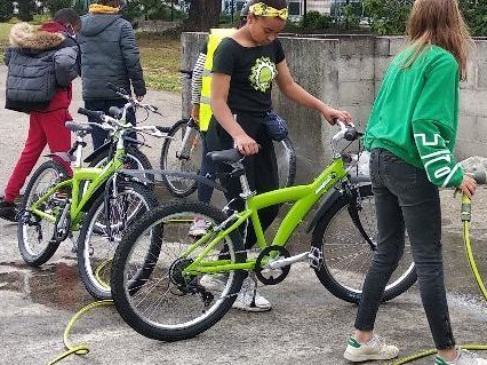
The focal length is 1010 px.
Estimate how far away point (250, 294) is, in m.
5.609
